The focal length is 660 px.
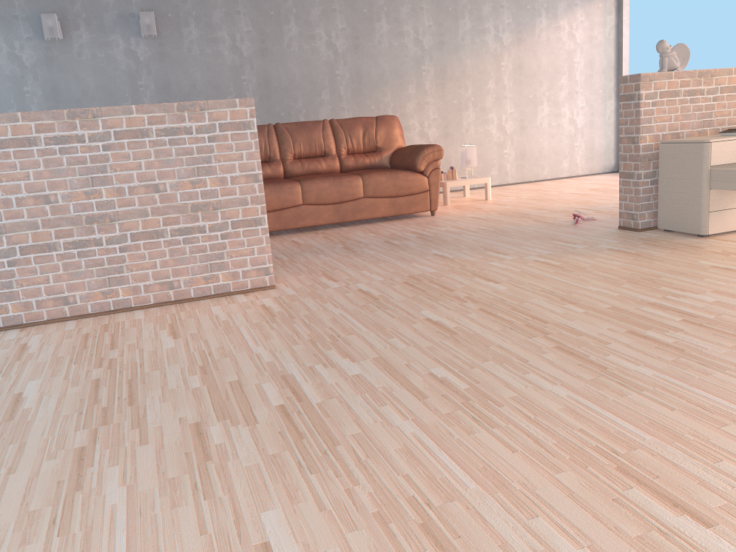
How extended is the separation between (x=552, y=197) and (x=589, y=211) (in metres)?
1.11

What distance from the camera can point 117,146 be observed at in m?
3.33

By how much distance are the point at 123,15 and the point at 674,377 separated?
6267 mm

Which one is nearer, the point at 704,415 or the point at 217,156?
the point at 704,415

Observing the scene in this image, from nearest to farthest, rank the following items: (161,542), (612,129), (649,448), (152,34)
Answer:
1. (161,542)
2. (649,448)
3. (152,34)
4. (612,129)

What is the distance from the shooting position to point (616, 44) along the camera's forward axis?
8.46 metres

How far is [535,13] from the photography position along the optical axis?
800 cm

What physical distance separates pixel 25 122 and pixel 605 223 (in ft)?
12.8

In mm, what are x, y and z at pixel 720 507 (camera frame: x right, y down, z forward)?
(755, 496, 1409)

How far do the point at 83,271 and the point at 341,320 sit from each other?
141 centimetres

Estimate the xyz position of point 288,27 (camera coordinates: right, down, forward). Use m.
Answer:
(-0.86, -2.67, 7.04)

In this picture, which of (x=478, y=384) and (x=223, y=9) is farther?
(x=223, y=9)

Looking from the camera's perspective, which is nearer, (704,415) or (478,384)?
(704,415)

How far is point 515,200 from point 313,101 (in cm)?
248

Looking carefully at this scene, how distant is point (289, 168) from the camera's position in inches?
243

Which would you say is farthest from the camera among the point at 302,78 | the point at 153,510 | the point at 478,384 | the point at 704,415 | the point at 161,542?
the point at 302,78

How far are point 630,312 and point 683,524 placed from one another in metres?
1.54

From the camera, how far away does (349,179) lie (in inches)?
227

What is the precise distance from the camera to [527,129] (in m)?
8.25

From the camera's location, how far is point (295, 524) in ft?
4.82

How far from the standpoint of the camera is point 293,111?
7.22 meters

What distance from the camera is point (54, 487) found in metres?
1.72

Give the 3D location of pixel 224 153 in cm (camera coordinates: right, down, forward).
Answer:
(-77, -66, 352)
